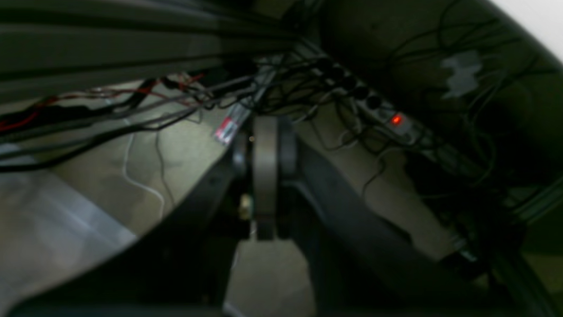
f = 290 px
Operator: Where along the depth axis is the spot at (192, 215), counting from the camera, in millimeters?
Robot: Its depth is about 69 millimeters.
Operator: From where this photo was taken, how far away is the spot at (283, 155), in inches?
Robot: The depth is 3.5 inches.
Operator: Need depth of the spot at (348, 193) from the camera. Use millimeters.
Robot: I'd estimate 77 millimeters.
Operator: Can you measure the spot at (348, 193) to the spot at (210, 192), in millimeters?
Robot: The distance is about 36 millimeters.
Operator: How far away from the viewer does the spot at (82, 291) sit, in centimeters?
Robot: Looks like 4.7 centimeters.
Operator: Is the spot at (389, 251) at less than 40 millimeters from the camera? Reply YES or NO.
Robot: NO.
